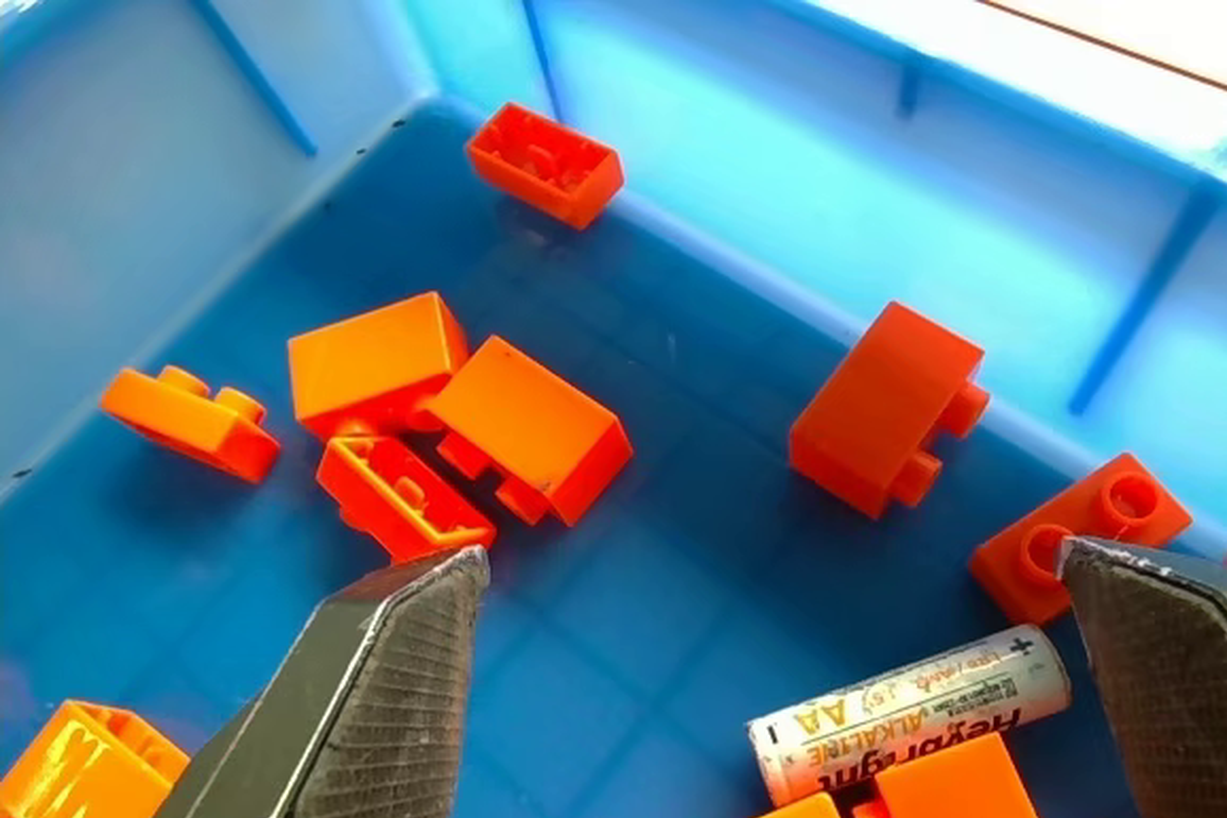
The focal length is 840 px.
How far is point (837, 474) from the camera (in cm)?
14.4
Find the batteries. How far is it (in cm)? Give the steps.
Location: (909, 704)
Edge pixels: (760, 764), (1059, 662)
Apparent size = √((1059 - 760)² + (764 - 662)²) = 316 px
Actual size ≈ 4.8 cm
Distance from the camera = focal length · actual size / apparent size = 840 · 4.8 / 316 = 12.8 cm
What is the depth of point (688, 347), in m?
0.166
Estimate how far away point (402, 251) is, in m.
0.187
